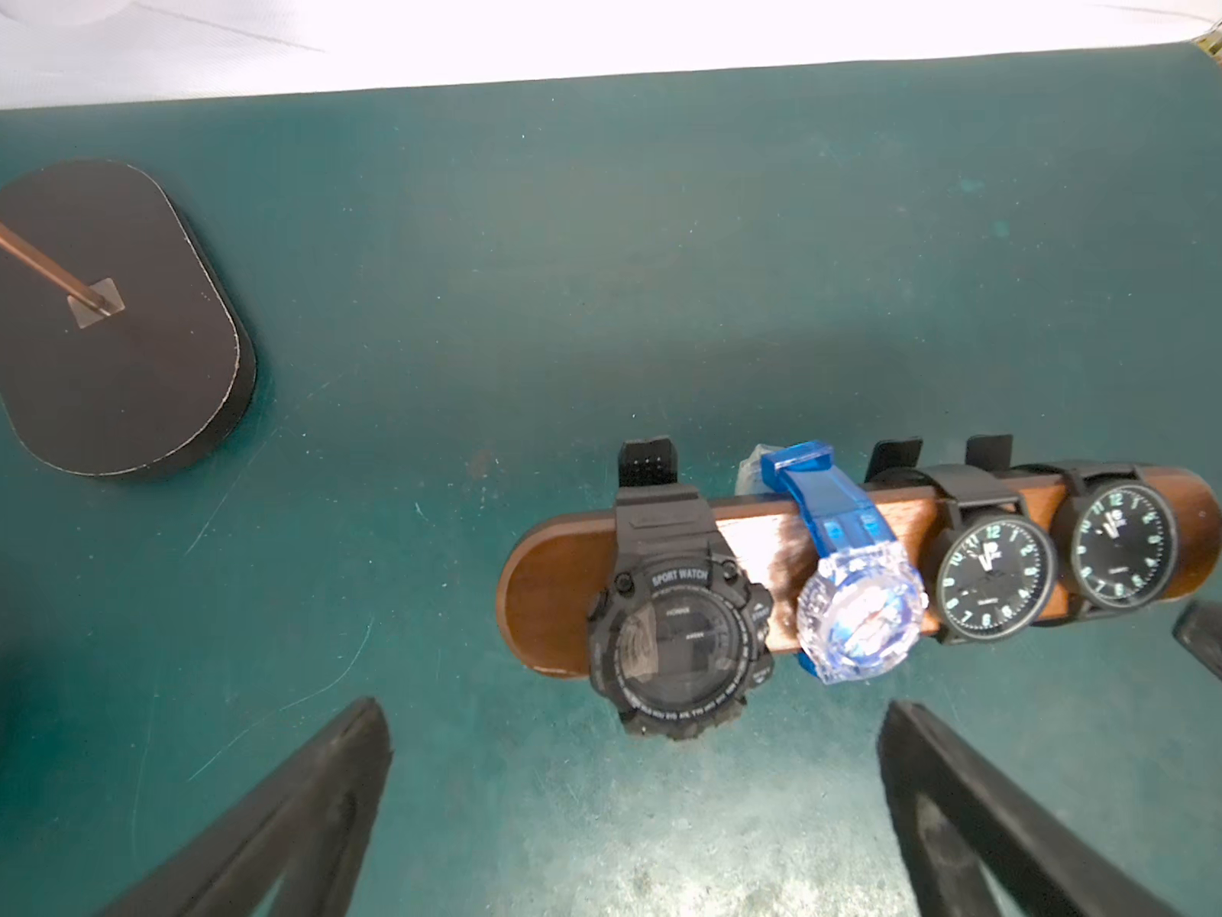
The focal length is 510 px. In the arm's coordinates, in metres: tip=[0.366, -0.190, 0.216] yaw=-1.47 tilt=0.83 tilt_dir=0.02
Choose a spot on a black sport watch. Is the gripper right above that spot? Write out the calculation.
Black sport watch: at (680, 635)
Going straight down, the gripper lands at: (621, 707)
Gap right in the image ≈ 0.016 m
Gap up in the image ≈ 0.016 m
Image right, in the arm's axes = (cos(yaw), sin(yaw)) = (cos(-1.47), sin(-1.47)) = (0.101, -0.995)
Image up, in the arm's axes = (-sin(yaw), cos(yaw)) = (0.995, 0.101)
Move = gap right · image right + gap up · image up = 0.016 · (0.101, -0.995) + 0.016 · (0.995, 0.101) = (0.018, -0.014) m
Goal = tip + move = (0.366, -0.190) + (0.018, -0.014) = (0.384, -0.204) m
Distance to move = √(0.018² + (-0.014)²) = 0.023 m
Lined up (within 0.02 m)? 0.023 ≥ 0.02, so no
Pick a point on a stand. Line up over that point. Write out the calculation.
Stand: at (552, 584)
Going straight down, the gripper lands at: (621, 707)
Gap right in the image ≈ -0.020 m
Gap up in the image ≈ 0.030 m
Image right, in the arm's axes = (cos(yaw), sin(yaw)) = (cos(-1.47), sin(-1.47)) = (0.101, -0.995)
Image up, in the arm's axes = (-sin(yaw), cos(yaw)) = (0.995, 0.101)
Move = gap right · image right + gap up · image up = -0.020 · (0.101, -0.995) + 0.030 · (0.995, 0.101) = (0.028, 0.023) m
Goal = tip + move = (0.366, -0.190) + (0.028, 0.023) = (0.394, -0.167) m
Distance to move = √(0.028² + 0.023²) = 0.036 m
Lined up before the move (within 0.02 m)? 0.036 ≥ 0.02, so no
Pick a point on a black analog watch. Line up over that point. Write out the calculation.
Black analog watch: at (994, 579)
Going straight down, the gripper lands at: (621, 707)
Gap right in the image ≈ 0.114 m
Gap up in the image ≈ 0.031 m
Image right, in the arm's axes = (cos(yaw), sin(yaw)) = (cos(-1.47), sin(-1.47)) = (0.101, -0.995)
Image up, in the arm's axes = (-sin(yaw), cos(yaw)) = (0.995, 0.101)
Move = gap right · image right + gap up · image up = 0.114 · (0.101, -0.995) + 0.031 · (0.995, 0.101) = (0.042, -0.110) m
Goal = tip + move = (0.366, -0.190) + (0.042, -0.110) = (0.408, -0.300) m
Distance to move = √(0.042² + (-0.110)²) = 0.118 m
Lined up before the move (within 0.02 m)? 0.118 ≥ 0.02, so no
